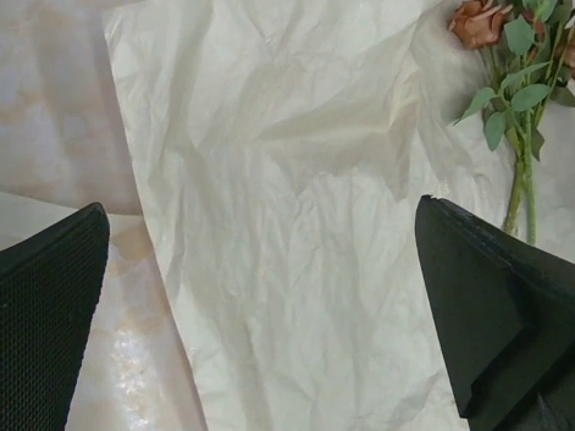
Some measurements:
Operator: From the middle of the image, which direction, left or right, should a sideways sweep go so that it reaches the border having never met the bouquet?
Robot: left
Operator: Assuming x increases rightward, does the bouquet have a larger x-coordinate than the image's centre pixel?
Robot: yes
